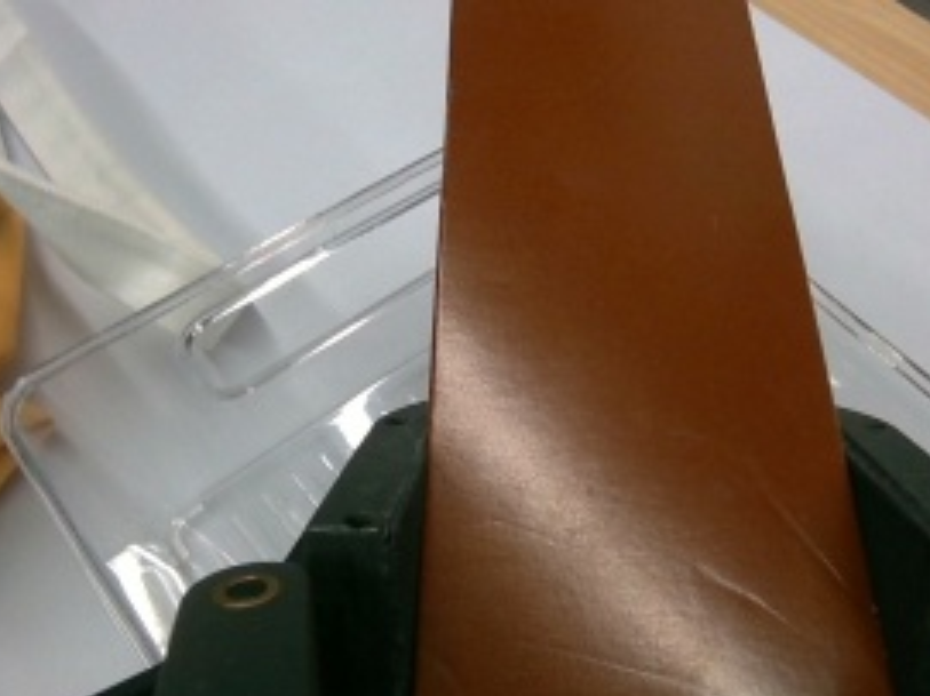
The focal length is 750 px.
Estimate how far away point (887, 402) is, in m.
0.24
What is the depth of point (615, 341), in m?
0.09
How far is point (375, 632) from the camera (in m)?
0.07
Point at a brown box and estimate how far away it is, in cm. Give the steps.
Position in the image: (626, 426)
Edge pixels: (434, 411), (835, 411)
Apparent size = 835 - 434 = 401 px
Actual size ~ 4.6 cm
Depth = focal length * actual size / apparent size = 750 * 4.6 / 401 = 8.6 cm
